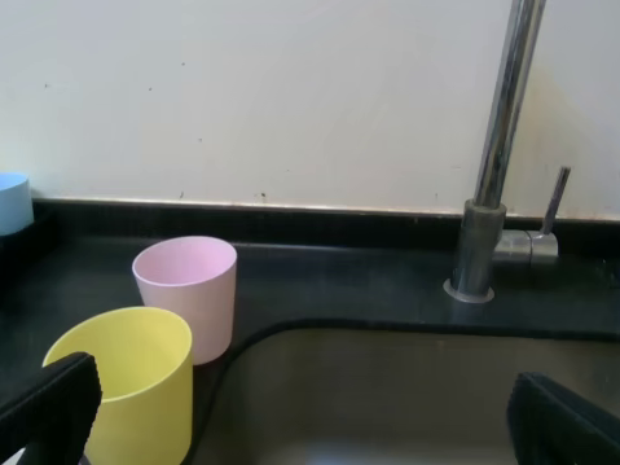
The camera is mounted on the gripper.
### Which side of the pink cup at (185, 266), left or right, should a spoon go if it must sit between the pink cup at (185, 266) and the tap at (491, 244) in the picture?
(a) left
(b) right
b

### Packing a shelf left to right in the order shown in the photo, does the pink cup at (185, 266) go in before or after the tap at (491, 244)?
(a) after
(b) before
b

